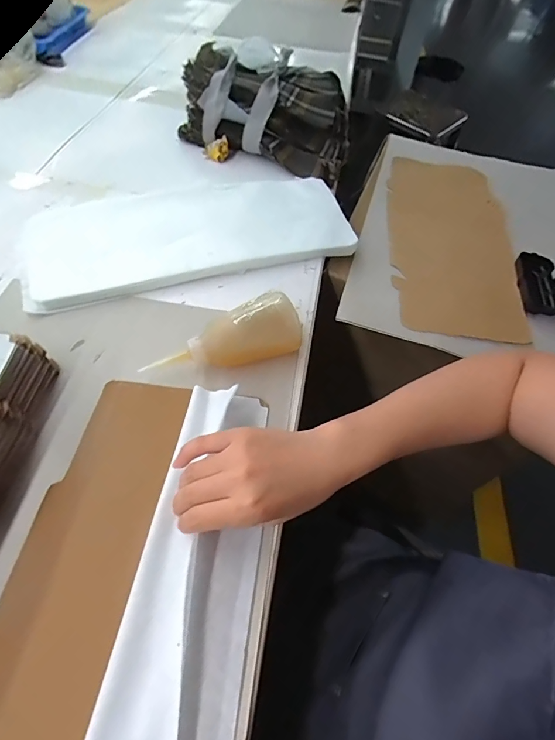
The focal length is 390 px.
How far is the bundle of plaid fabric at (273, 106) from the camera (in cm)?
65.8
